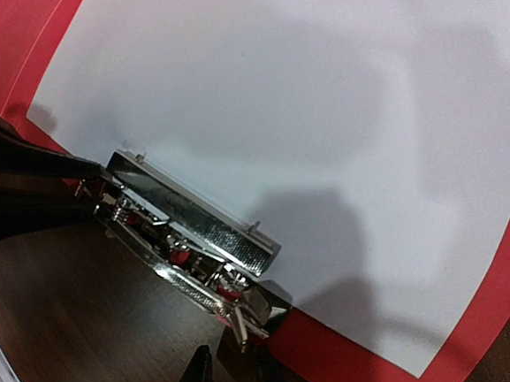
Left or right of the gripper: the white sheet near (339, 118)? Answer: Right.
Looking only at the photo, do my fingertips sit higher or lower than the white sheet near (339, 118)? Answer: Lower.
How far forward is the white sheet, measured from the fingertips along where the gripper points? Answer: 0.025 metres.
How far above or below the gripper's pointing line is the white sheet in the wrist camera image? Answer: Up: 0.074 metres.
